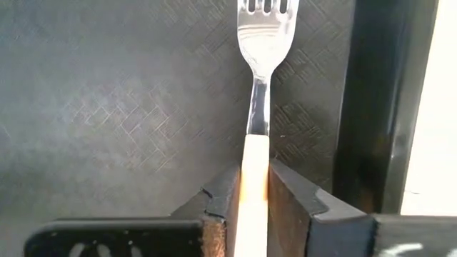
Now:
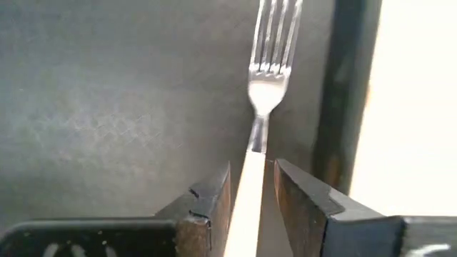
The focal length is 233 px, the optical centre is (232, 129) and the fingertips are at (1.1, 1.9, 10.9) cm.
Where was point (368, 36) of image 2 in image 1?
out of view
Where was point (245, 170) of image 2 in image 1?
[245, 160]
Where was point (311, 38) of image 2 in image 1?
out of view
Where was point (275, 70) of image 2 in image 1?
[274, 6]
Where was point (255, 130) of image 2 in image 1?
[255, 101]
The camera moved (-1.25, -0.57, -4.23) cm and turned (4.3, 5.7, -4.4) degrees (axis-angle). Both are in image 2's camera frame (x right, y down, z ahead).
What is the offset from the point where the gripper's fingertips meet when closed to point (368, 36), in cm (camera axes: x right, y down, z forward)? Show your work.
In image 1: out of view, so can't triangulate
Estimated depth ≈ 12.7 cm
Right of the camera = (x - centre x) × depth / focal length = (368 - 232) × 12.7 / 233 = 7.4 cm
Down from the camera = (y - centre y) × depth / focal length = (36 - 129) × 12.7 / 233 = -5.1 cm
Offset = (right, down, depth) - fingertips = (7.4, -5.1, 12.7) - (1.1, 1.9, 10.9) = (6.3, -7.0, 1.8) cm
Between the fingers? no
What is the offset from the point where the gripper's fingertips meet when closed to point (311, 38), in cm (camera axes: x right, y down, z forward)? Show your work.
In image 1: out of view, so can't triangulate
Estimated depth ≈ 14.8 cm
Right of the camera = (x - centre x) × depth / focal length = (311 - 232) × 14.8 / 233 = 5.0 cm
Down from the camera = (y - centre y) × depth / focal length = (38 - 129) × 14.8 / 233 = -5.8 cm
Offset = (right, down, depth) - fingertips = (5.0, -5.8, 14.8) - (1.1, 1.9, 10.9) = (3.9, -7.7, 3.9) cm
Between the fingers? no
